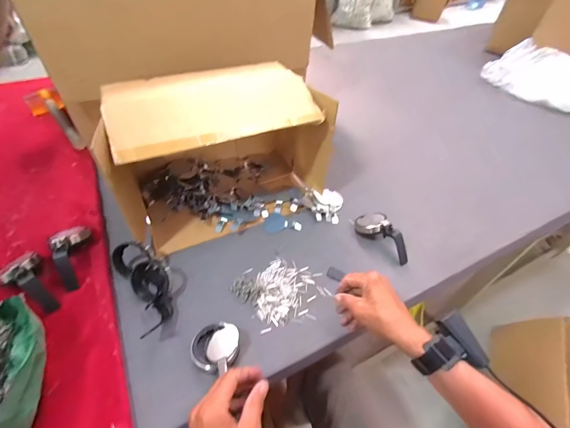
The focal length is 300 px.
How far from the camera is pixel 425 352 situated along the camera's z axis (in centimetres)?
36.7

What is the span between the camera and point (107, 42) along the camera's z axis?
0.549 m

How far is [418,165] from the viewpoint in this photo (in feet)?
4.705

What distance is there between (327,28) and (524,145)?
0.947 m

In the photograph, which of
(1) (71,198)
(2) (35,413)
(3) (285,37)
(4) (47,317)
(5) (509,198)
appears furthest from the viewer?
(5) (509,198)

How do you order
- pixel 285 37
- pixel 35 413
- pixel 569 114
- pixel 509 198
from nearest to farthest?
pixel 35 413, pixel 285 37, pixel 569 114, pixel 509 198

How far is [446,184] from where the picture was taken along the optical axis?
138.8 centimetres

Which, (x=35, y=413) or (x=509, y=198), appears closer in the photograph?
(x=35, y=413)

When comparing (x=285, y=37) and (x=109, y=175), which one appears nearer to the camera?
(x=109, y=175)

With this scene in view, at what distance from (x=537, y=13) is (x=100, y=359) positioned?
1997 mm

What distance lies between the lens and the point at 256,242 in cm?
63.0

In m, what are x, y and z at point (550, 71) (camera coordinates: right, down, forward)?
(1.021, -0.548, 1.135)

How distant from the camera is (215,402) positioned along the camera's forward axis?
314 mm

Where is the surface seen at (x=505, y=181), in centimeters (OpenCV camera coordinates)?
(93.4, -13.9, 125.2)

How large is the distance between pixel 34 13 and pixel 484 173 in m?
1.519

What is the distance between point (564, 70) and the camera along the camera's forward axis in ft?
3.645

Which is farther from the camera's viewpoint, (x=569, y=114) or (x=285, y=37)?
(x=569, y=114)

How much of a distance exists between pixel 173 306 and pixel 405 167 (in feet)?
4.258

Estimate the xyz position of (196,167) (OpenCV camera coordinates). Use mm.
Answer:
(-207, -107, 688)

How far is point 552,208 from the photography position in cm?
117.6

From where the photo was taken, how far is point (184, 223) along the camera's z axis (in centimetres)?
63.3

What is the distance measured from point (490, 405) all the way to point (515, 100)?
1271 millimetres

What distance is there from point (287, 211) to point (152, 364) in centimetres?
38.1
